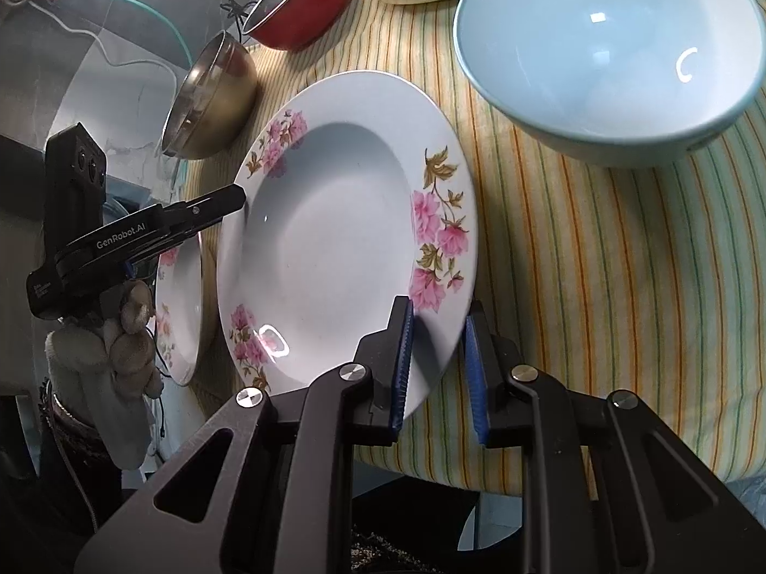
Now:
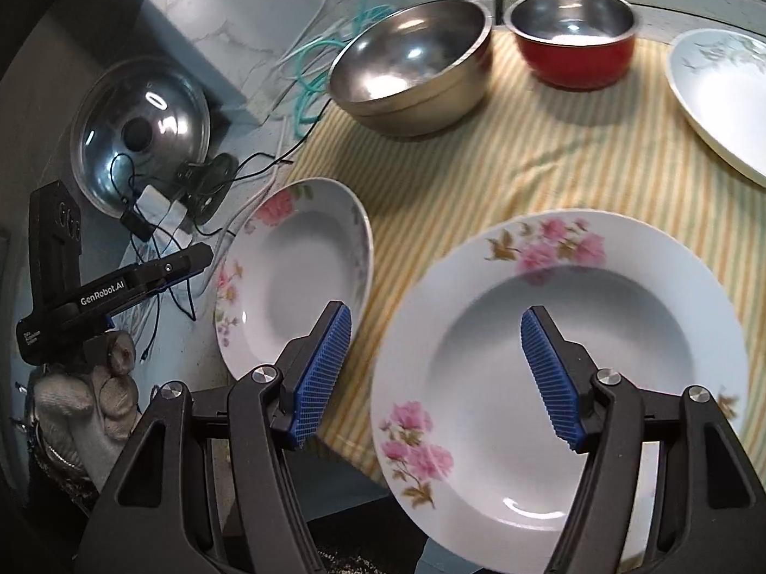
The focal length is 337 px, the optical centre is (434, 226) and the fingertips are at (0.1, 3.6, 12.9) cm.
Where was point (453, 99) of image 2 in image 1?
[224, 102]
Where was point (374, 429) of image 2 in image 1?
[227, 344]
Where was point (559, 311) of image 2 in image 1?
[303, 183]
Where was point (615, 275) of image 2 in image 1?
[316, 129]
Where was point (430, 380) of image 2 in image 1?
[240, 277]
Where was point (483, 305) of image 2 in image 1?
[256, 208]
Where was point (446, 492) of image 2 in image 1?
[272, 369]
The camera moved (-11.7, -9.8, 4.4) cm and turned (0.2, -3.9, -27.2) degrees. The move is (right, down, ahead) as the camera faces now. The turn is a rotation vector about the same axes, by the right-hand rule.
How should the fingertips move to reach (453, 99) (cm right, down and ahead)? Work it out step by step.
Same point in image 1: (224, 102)
Lens distortion: too large to triangulate
Depth ≈ 21.8 cm
Right of the camera ≈ 1.3 cm
Down from the camera ≈ -8.7 cm
From the fingertips = (right, down, depth) - fingertips = (1.3, -8.7, 21.8) - (0.1, 3.6, 12.9) = (1.2, -12.3, 8.9) cm
If I closed now, would that point be between the fingertips? no
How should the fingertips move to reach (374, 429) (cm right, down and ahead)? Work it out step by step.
Same point in image 1: (227, 344)
Lens distortion: too large to triangulate
Depth ≈ 15.3 cm
Right of the camera ≈ -3.2 cm
Down from the camera ≈ 10.8 cm
From the fingertips = (right, down, depth) - fingertips = (-3.2, 10.8, 15.3) - (0.1, 3.6, 12.9) = (-3.3, 7.2, 2.4) cm
If I closed now, would that point be between the fingertips? no
